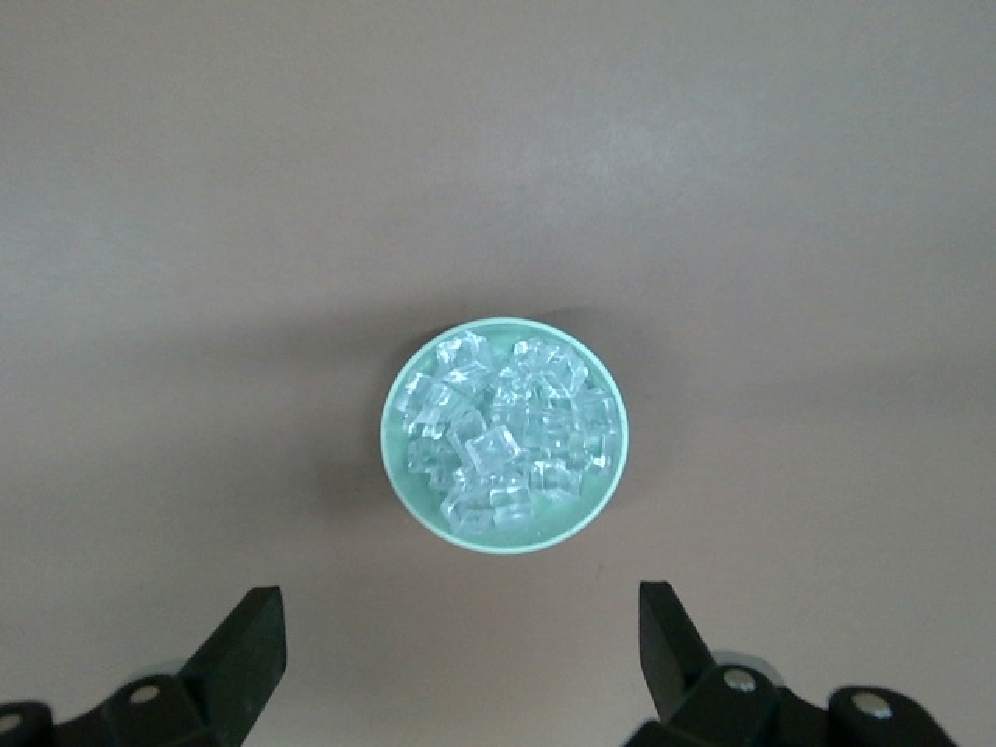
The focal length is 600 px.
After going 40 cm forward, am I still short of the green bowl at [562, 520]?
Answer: No.
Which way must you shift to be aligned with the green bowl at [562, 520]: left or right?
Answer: Right.
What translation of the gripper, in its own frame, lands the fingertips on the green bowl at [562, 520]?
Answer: 4.7 cm right / 4.4 cm down / 17.6 cm forward.
